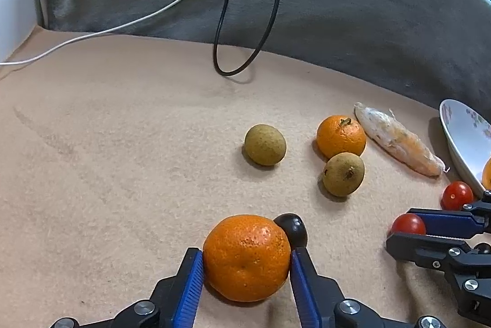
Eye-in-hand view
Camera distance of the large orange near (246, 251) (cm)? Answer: 10.8 cm
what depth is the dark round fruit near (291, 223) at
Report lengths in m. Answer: 0.136 m
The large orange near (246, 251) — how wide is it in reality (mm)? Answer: 37 mm
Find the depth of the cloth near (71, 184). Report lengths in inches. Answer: 5.3 in
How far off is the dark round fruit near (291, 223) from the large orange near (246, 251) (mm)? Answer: 37 mm
